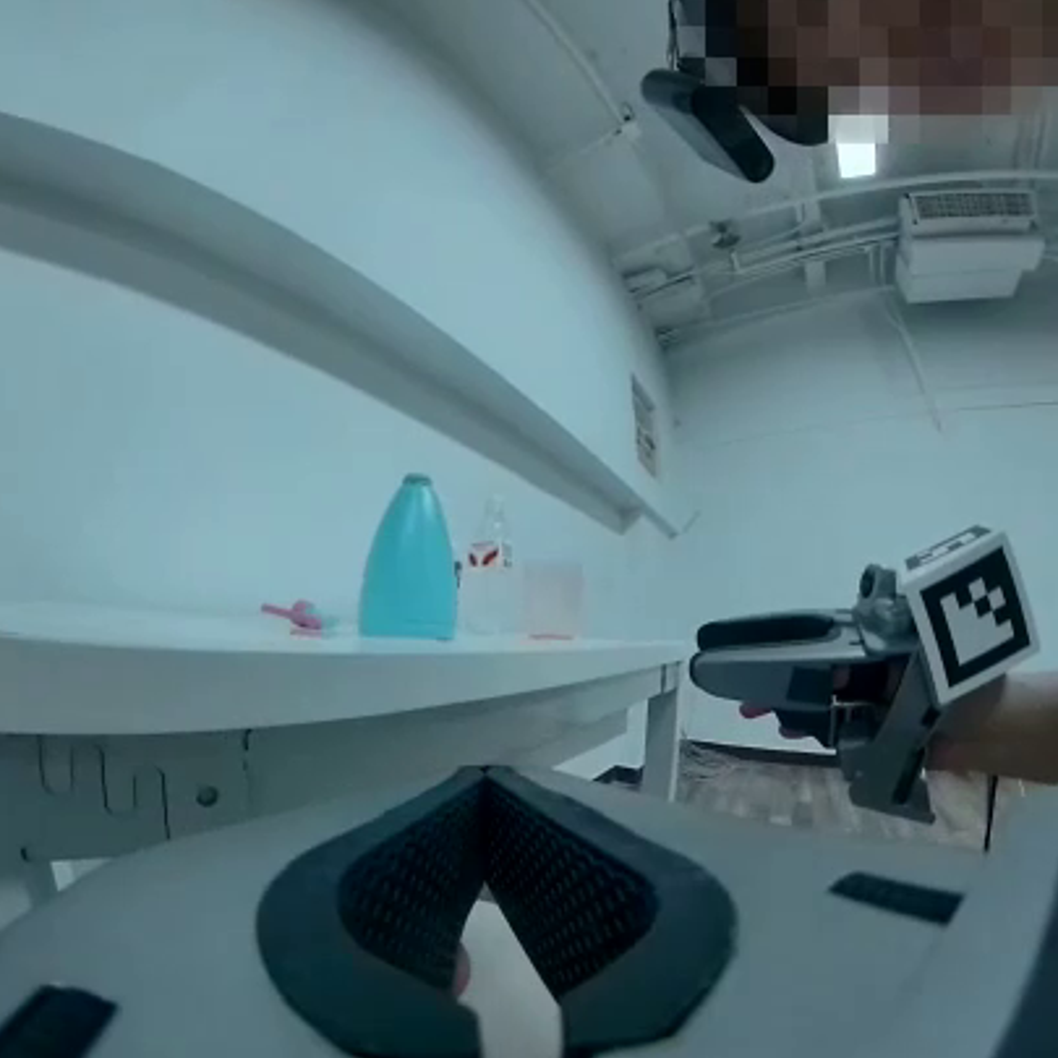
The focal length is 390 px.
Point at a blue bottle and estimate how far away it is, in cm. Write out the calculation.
Pixel: (408, 557)
Endpoints: (370, 553), (456, 558)
Span in pixels = sqrt((456 - 370)^2 + (558 - 553)^2) = 86 px
True span: about 7.1 cm
Distance = focal length * true span / span in pixels = 390 * 7.1 / 86 = 32.2 cm
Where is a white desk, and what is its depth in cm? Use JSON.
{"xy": [168, 659], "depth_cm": 8.9}
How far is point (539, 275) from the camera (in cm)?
128.5
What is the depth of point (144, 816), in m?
0.097
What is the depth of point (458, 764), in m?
0.215
